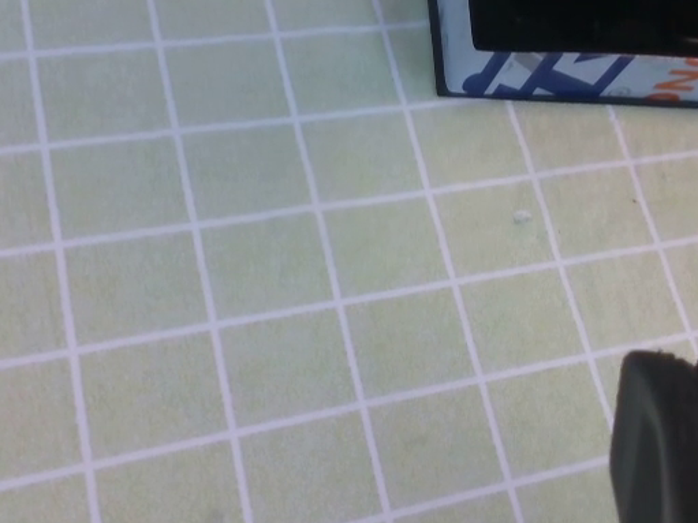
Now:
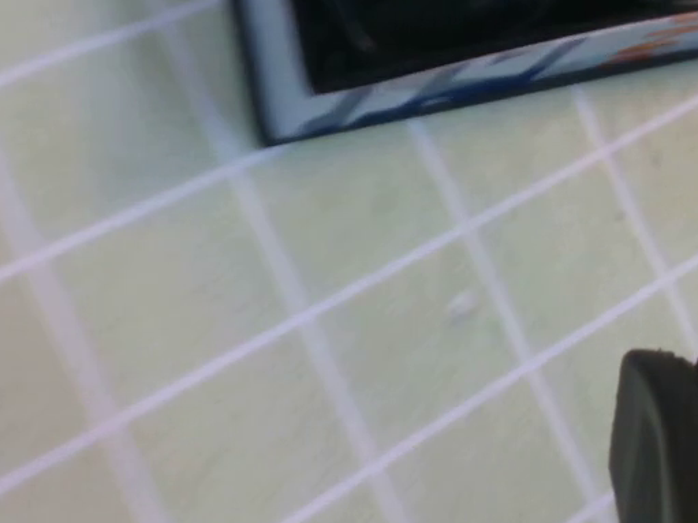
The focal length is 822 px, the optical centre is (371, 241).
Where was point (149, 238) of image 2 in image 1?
[352, 126]
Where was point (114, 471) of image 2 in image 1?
[305, 233]
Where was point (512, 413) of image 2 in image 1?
[543, 284]
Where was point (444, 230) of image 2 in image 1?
[521, 174]
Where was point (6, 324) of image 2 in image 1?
[268, 143]
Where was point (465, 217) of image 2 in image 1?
[535, 171]
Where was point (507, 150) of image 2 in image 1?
[569, 144]
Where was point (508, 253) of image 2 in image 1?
[558, 198]
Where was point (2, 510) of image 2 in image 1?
[243, 230]
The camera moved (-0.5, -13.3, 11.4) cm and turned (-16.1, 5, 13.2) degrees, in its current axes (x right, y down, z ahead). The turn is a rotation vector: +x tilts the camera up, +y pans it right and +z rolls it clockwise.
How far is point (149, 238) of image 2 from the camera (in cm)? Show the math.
In image 1: (352, 126)
Lens distortion: small
Without the rotation = (352, 126) rotated by (16.1, -5, -13.2) degrees = (219, -109)
Parallax in y = -109 - 238 = -347 px
Pixels from centre = -109 - 241 = -350 px
Depth = (focal length * move down - pixels from centre * move ahead) / parallax = (822 * (-13.3) - (-350) * 11.4) / (-347) = (-10932.6 - (-3990)) / (-347) = -6942.6 / (-347) = 20.0 cm
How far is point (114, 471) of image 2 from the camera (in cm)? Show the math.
In image 1: (305, 233)
Lens distortion: small
Without the rotation = (305, 233) rotated by (16.1, -5, -13.2) degrees = (200, 21)
Parallax in y = 21 - 471 = -450 px
Pixels from centre = 21 - 241 = -220 px
Depth = (focal length * move down - pixels from centre * move ahead) / parallax = (822 * (-13.3) - (-220) * 11.4) / (-450) = (-10932.6 - (-2508)) / (-450) = -8424.6 / (-450) = 18.7 cm
